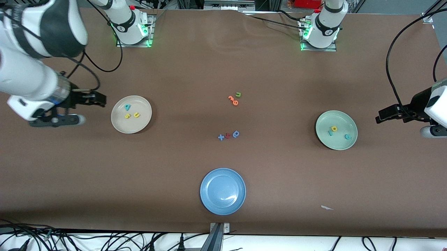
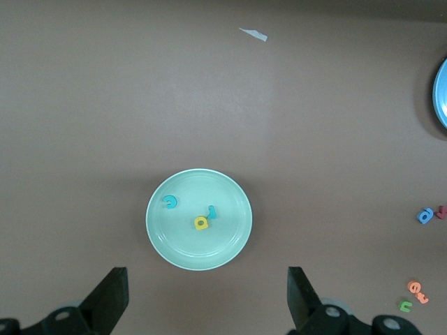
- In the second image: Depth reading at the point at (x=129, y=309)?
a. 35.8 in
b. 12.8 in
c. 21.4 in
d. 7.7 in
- c. 21.4 in
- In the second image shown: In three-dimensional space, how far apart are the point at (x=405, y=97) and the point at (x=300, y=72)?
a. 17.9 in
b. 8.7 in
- b. 8.7 in
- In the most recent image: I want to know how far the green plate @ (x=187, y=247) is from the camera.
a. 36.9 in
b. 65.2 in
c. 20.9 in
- c. 20.9 in
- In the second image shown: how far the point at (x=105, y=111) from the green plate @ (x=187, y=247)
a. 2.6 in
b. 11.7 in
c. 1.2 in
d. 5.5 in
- b. 11.7 in
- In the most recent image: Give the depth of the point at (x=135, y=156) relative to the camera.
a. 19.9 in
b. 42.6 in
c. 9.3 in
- a. 19.9 in
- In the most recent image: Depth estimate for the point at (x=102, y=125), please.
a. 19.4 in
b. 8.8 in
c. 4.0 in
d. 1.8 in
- a. 19.4 in
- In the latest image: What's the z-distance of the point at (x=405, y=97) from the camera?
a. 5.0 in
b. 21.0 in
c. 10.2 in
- b. 21.0 in
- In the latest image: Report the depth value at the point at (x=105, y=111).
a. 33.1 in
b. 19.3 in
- b. 19.3 in
